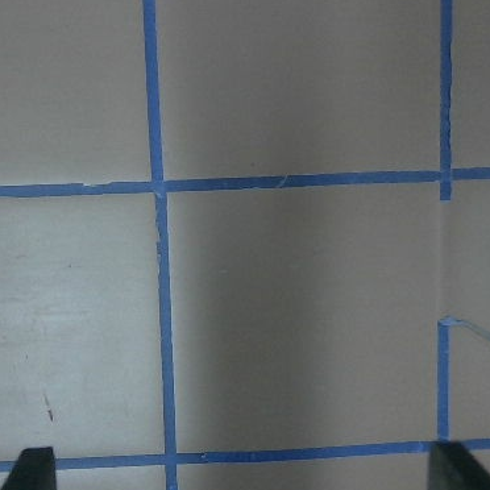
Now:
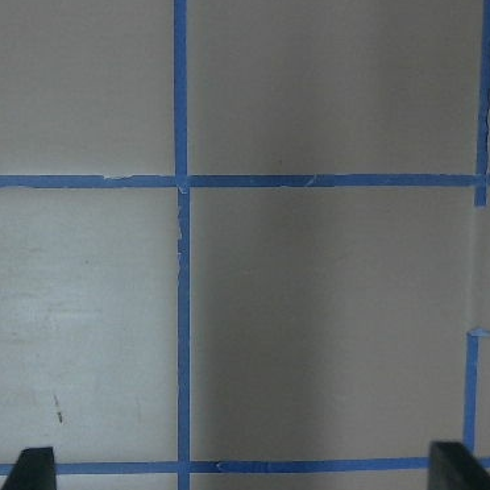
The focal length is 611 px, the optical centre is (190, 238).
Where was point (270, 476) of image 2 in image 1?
[254, 465]
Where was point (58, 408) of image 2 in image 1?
[48, 407]
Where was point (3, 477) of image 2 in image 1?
[0, 475]
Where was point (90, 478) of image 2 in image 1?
[81, 473]
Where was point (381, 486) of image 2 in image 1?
[360, 471]
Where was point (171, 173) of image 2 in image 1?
[148, 179]
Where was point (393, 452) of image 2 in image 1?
[370, 438]
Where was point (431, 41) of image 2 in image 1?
[393, 43]
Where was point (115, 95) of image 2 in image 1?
[91, 106]
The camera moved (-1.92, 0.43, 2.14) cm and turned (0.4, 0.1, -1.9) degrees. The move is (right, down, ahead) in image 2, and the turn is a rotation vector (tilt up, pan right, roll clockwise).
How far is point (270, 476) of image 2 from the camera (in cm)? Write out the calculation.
Match in image 1: (254, 465)
Lens distortion: small
With the camera's turn undone = (254, 465) rotated by (-0.4, -0.1, 1.9) degrees = (245, 472)
Parallax in x = 245 - 270 = -25 px
Pixels from centre = 245 - 190 = 55 px
Depth = (focal length × move right - pixels from centre × move ahead) / parallax = (611 × (-1.92) - 55 × 2.14) / (-25) = (-1173.12 - 117.7) / (-25) = -1290.82 / (-25) = 51.6 cm
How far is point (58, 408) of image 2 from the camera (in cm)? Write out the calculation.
Match in image 1: (48, 407)
Lens distortion: small
With the camera's turn undone = (48, 407) rotated by (-0.4, -0.1, 1.9) degrees = (41, 407)
Parallax in x = 41 - 58 = -17 px
Pixels from centre = 41 - 190 = -149 px
Depth = (focal length × move right - pixels from centre × move ahead) / parallax = (611 × (-1.92) - (-149) × 2.14) / (-17) = (-1173.12 - (-318.86)) / (-17) = -854.26 / (-17) = 50.3 cm
